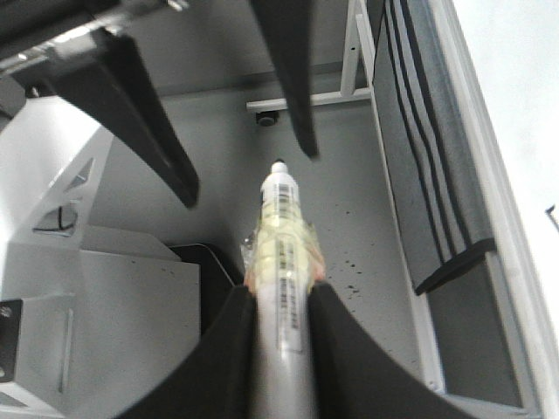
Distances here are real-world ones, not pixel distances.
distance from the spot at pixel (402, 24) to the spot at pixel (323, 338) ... 54.7 centimetres
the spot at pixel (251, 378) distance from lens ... 9.2 centimetres
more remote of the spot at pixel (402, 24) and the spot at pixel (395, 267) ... the spot at pixel (395, 267)
